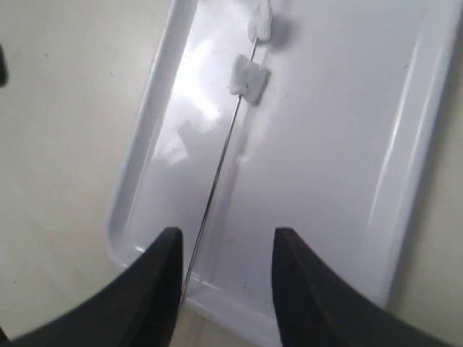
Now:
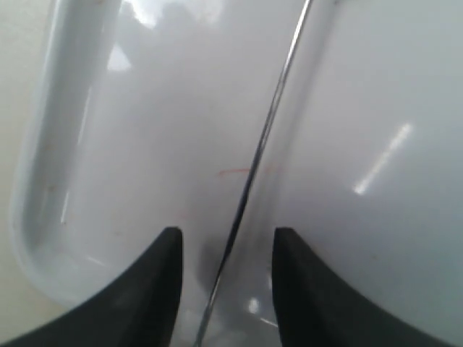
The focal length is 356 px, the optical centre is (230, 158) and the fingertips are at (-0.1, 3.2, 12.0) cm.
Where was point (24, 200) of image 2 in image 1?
[111, 210]
